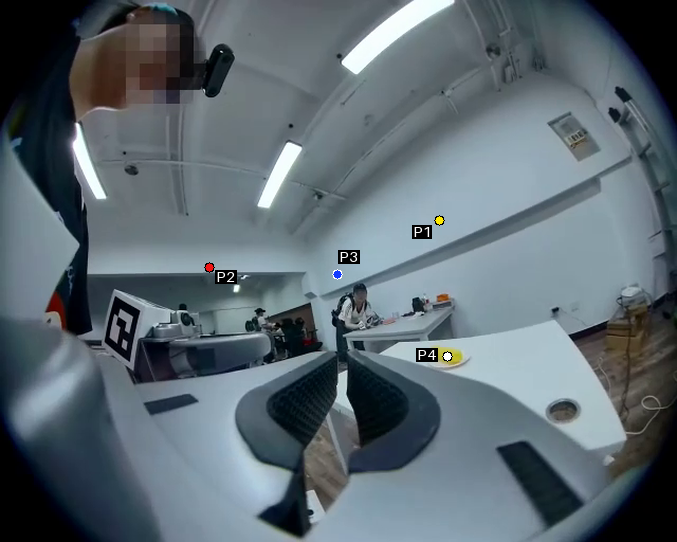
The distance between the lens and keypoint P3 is 3.19 m.
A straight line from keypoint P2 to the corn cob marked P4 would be 3.55 m long.
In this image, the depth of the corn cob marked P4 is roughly 0.47 m.
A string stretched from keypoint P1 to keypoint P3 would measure 2.05 m.
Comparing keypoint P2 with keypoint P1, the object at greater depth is keypoint P2.
